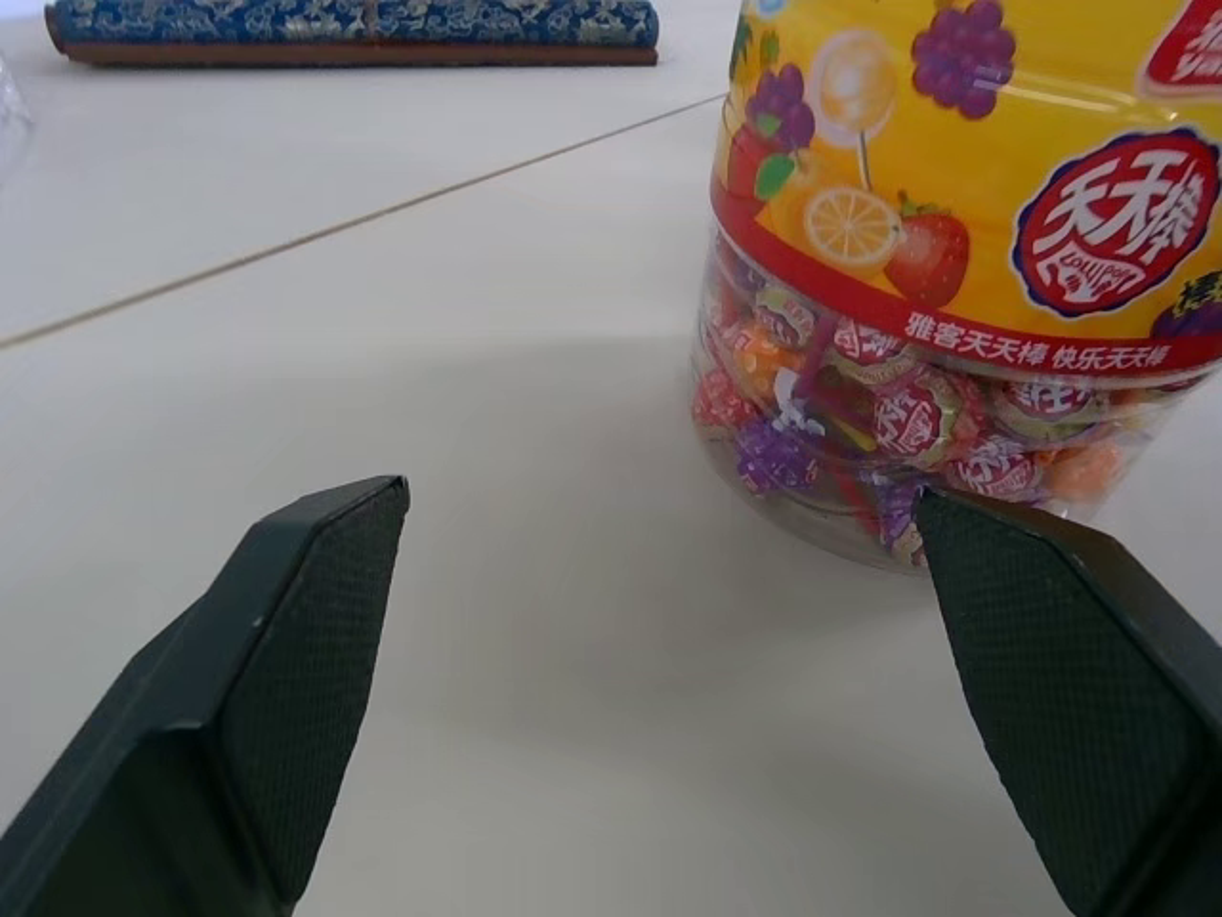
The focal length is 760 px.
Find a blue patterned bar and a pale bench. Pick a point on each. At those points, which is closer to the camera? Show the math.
Blue patterned bar: at (354, 29), depth ≈ 35.1 cm
Pale bench: at (480, 383), depth ≈ 20.0 cm
Depths: 20.0 < 35.1
Answer: pale bench
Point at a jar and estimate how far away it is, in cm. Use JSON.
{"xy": [955, 287], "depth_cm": 12.0}
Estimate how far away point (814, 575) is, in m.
0.166
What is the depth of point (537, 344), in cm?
21.4
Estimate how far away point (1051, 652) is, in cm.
7.1
